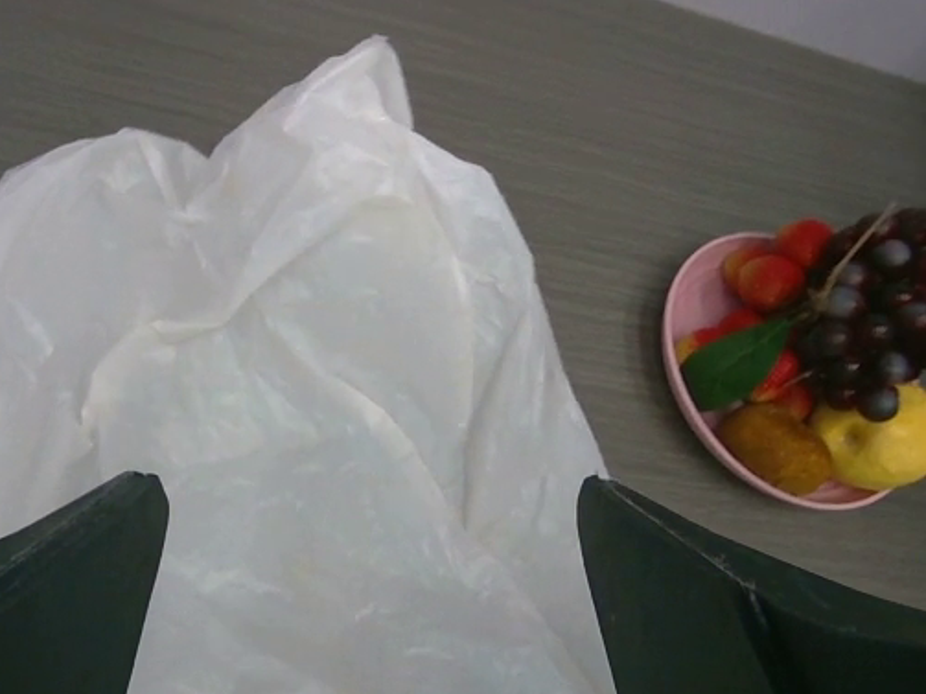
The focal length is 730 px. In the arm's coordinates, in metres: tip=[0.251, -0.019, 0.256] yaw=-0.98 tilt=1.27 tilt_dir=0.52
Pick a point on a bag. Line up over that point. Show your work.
Bag: pixel (312, 365)
Where the gripper would land: (274, 603)
Gap right in the picture ≈ 0.007 m
Gap up in the picture ≈ 0.099 m
Picture right, in the arm's axes = (cos(yaw), sin(yaw)) = (cos(-0.98), sin(-0.98)) = (0.557, -0.830)
Picture up, in the arm's axes = (-sin(yaw), cos(yaw)) = (0.830, 0.557)
Move = gap right × picture right + gap up × picture up = 0.007 × (0.557, -0.830) + 0.099 × (0.830, 0.557) = (0.086, 0.049) m
Target = tip + move = (0.251, -0.019) + (0.086, 0.049) = (0.337, 0.030) m
Length of the move = √(0.086² + 0.049²) = 0.099 m
Already lined up (within 0.02 m)? 0.099 ≥ 0.02, so no
